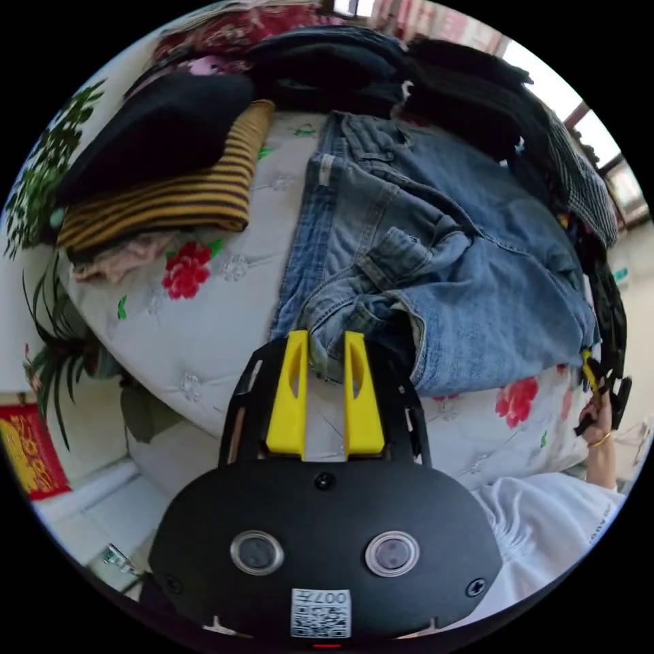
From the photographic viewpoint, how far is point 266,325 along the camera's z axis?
0.18 m

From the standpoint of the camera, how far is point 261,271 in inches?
7.51

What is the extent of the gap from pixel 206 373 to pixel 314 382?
115 mm

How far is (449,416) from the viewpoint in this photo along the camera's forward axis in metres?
0.19

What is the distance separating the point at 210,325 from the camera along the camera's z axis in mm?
181

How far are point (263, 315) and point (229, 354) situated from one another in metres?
0.05

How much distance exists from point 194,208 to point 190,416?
234 mm

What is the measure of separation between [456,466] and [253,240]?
1.217 ft

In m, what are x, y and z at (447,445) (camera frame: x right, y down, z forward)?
(0.141, 0.135, 0.180)

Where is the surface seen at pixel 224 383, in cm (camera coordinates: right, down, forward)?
(-10.7, 5.2, 17.5)

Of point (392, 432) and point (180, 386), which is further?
point (180, 386)

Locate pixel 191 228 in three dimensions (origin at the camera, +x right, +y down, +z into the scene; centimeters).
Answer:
(-18.4, -13.8, 19.3)

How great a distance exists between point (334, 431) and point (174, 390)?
18.8cm

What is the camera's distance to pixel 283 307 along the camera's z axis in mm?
181

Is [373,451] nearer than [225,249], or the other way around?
[373,451]

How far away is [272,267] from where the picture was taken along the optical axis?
0.629ft

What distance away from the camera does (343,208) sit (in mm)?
198

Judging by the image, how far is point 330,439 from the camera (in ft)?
0.57

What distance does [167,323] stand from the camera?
178 millimetres

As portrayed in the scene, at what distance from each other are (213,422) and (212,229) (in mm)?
228
